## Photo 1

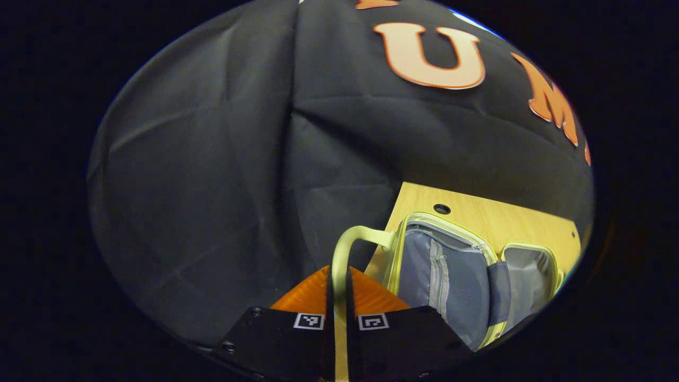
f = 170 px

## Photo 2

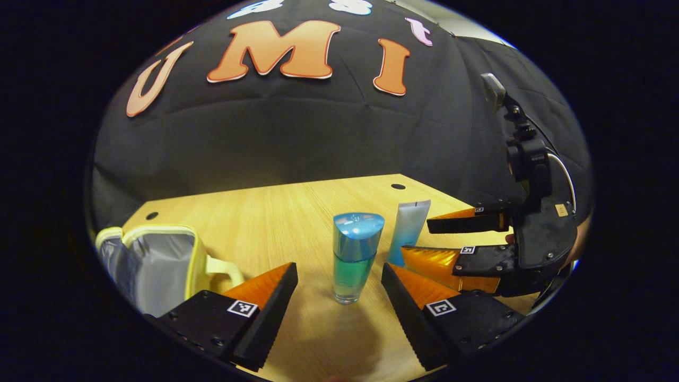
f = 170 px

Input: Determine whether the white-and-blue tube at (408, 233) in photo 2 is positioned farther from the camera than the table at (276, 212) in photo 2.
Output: no
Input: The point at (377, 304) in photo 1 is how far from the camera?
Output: Somewhere near 0.08 m.
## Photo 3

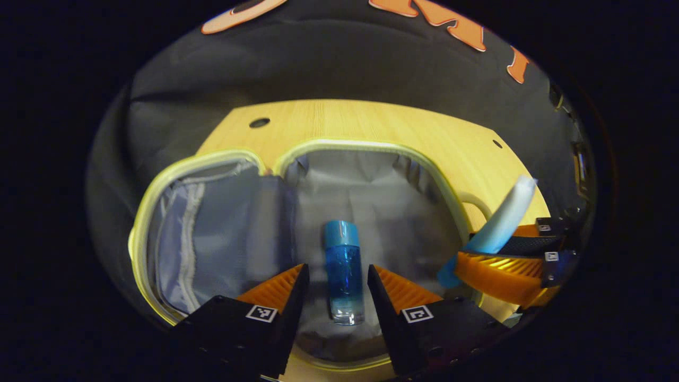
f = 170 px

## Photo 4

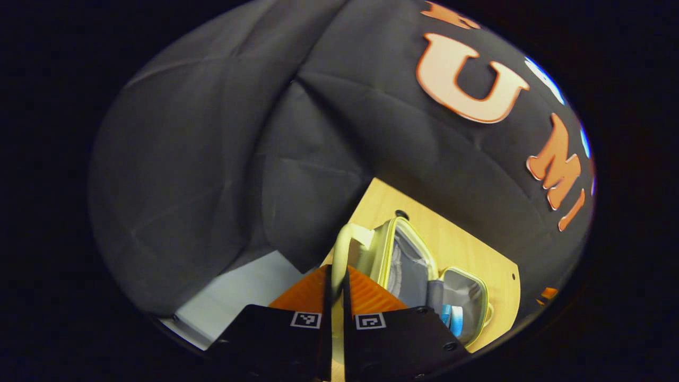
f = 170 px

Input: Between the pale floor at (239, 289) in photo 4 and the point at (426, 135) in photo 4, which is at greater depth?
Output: The pale floor at (239, 289) in photo 4.
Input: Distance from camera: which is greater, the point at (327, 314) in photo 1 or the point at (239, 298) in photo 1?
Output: The point at (239, 298) in photo 1, by depth.
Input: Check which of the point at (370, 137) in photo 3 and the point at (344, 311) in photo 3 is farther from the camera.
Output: I think the point at (370, 137) in photo 3.
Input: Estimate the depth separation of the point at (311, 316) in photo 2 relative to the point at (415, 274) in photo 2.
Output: 0.04 m.
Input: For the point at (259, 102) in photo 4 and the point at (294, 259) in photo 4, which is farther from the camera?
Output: It would be the point at (294, 259) in photo 4.
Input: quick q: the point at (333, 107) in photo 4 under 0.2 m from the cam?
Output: no
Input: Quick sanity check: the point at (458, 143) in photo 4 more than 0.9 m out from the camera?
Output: no
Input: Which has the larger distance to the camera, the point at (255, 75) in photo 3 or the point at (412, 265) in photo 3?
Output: Farther: the point at (255, 75) in photo 3
